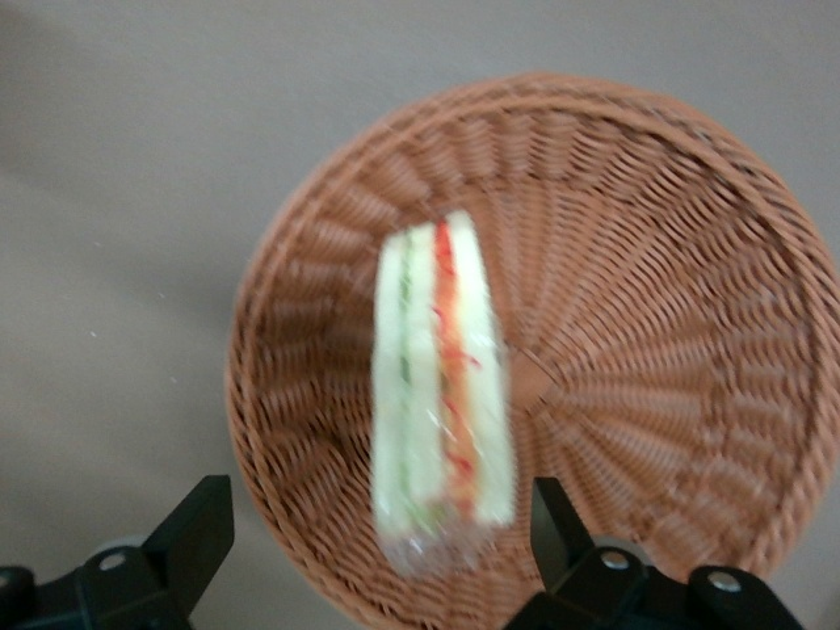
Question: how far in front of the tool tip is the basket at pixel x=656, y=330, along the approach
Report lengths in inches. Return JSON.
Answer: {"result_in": 4.3}

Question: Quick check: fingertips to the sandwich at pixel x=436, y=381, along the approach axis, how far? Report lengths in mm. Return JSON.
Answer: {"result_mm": 36}

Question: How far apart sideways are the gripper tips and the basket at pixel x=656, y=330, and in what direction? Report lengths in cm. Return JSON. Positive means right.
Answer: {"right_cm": 13.6}

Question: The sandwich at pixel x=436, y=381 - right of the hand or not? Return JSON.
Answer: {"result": true}

